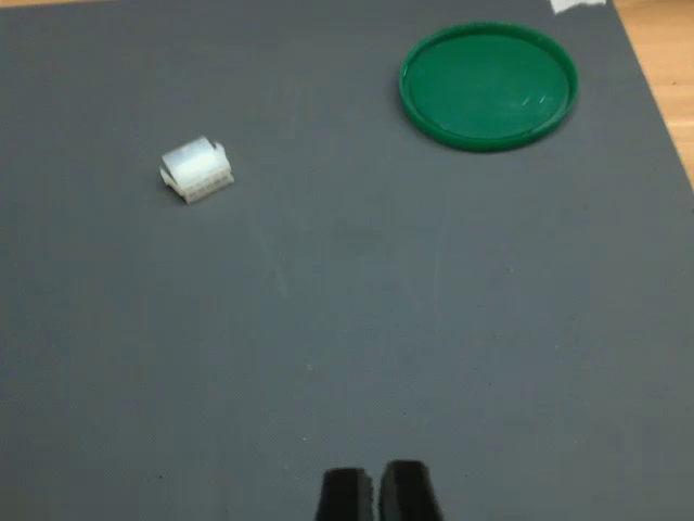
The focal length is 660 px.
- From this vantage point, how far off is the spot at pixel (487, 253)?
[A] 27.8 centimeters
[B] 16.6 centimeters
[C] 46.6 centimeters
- A
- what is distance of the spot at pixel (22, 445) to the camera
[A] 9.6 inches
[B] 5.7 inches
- A
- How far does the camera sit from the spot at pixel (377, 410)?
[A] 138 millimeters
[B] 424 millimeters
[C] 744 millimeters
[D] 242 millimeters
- D
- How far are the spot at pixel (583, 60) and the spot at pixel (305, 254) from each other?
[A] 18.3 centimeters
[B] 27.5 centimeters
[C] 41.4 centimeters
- A
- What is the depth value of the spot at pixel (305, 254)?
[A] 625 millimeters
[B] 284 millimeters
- B
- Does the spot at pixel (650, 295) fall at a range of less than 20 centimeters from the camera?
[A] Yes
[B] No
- B
